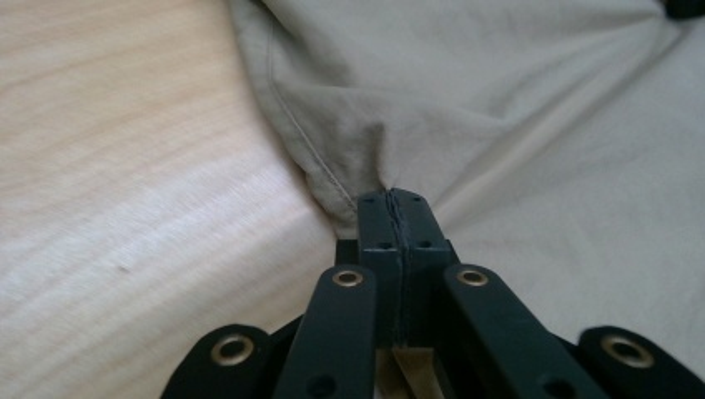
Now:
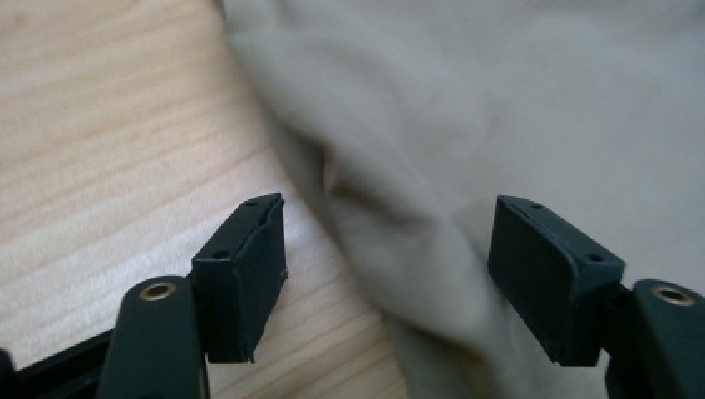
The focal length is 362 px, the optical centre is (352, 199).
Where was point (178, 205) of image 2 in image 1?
[274, 169]
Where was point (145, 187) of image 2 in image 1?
[241, 151]
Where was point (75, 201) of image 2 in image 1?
[179, 163]
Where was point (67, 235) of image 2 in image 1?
[178, 194]
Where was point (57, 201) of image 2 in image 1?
[162, 162]
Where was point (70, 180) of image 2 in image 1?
[170, 142]
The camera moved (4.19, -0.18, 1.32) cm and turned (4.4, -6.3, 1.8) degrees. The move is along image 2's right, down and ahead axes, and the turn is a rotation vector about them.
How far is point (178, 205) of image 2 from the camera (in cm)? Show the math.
Match in image 1: (274, 169)
Lens distortion: small
Corrected for the turn = (274, 169) rotated by (-4.4, 6.3, -1.8) degrees = (315, 199)
Parallax in x = 315 - 178 = 137 px
Pixels from centre = 315 - 352 = -37 px
Depth = (focal length * move right - pixels from centre * move ahead) / parallax = (362 * 4.19 - (-37) * 1.32) / 137 = (1516.78 - (-48.84)) / 137 = 1565.62 / 137 = 11.4 cm
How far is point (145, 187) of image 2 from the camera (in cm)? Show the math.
Match in image 1: (241, 151)
Lens distortion: small
Corrected for the turn = (241, 151) rotated by (-4.4, 6.3, -1.8) degrees = (283, 183)
Parallax in x = 283 - 145 = 138 px
Pixels from centre = 283 - 352 = -69 px
Depth = (focal length * move right - pixels from centre * move ahead) / parallax = (362 * 4.19 - (-69) * 1.32) / 138 = (1516.78 - (-91.08)) / 138 = 1607.86 / 138 = 11.7 cm
